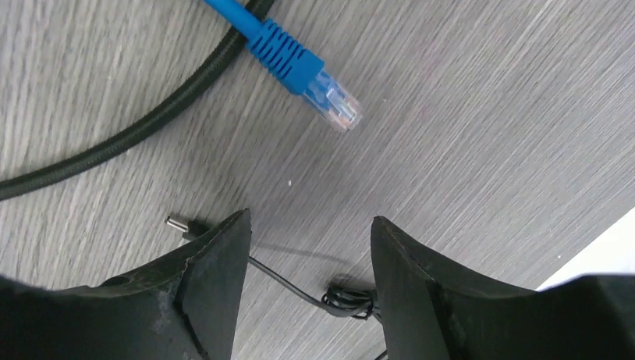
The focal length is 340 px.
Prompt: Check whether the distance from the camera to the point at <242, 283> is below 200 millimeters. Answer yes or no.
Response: yes

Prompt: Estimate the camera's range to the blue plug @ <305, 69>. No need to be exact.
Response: 104 millimeters.

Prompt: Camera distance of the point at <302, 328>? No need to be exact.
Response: I'd estimate 225 millimeters.

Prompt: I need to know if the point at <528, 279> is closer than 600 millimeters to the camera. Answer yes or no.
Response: yes

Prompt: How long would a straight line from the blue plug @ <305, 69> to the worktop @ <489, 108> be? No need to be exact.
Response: Roughly 101 millimeters.

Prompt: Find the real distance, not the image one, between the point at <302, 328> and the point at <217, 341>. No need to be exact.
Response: Looks like 137 millimeters.

